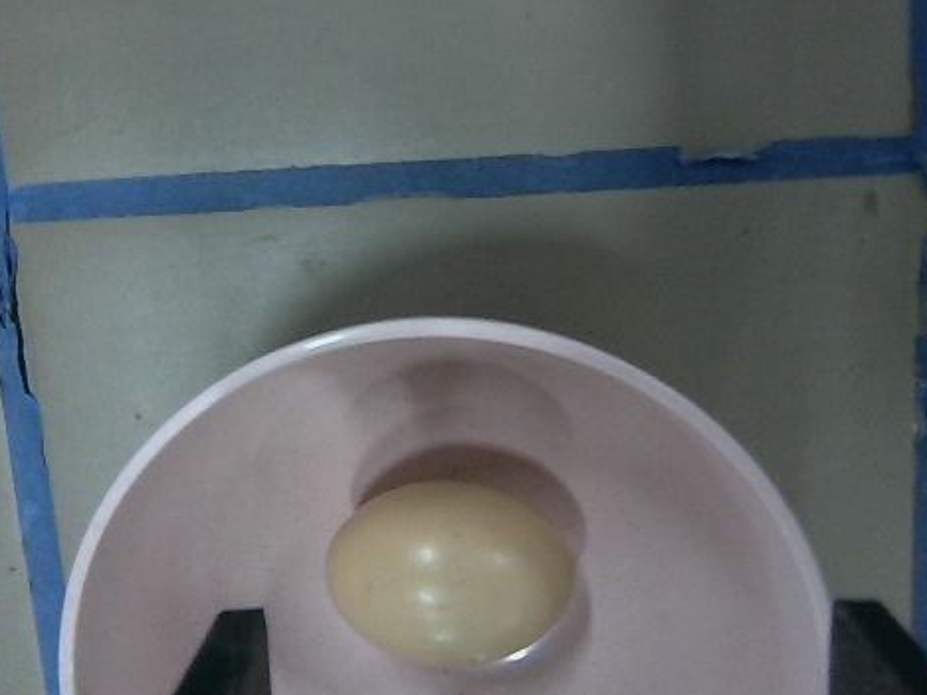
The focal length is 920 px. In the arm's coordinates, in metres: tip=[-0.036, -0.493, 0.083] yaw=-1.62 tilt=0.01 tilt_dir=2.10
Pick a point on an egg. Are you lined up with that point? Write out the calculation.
Egg: at (448, 575)
Going straight down, the gripper lands at: (528, 526)
Offset right in the picture ≈ -0.018 m
Offset up in the picture ≈ -0.009 m
Picture right, in the arm's axes = (cos(yaw), sin(yaw)) = (cos(-1.62), sin(-1.62)) = (-0.049, -0.999)
Picture up, in the arm's axes = (-sin(yaw), cos(yaw)) = (0.999, -0.049)
Move = offset right * picture right + offset up * picture up = -0.018 * (-0.049, -0.999) + (-0.009) * (0.999, -0.049) = (-0.008, 0.018) m
New position = tip + move = (-0.036, -0.493) + (-0.008, 0.018) = (-0.044, -0.475) m
Length of the move = sqrt((-0.008)^2 + 0.018^2) = 0.01970 m
Lined up (within 0.02 m)? 0.01970 < 0.02, so yes
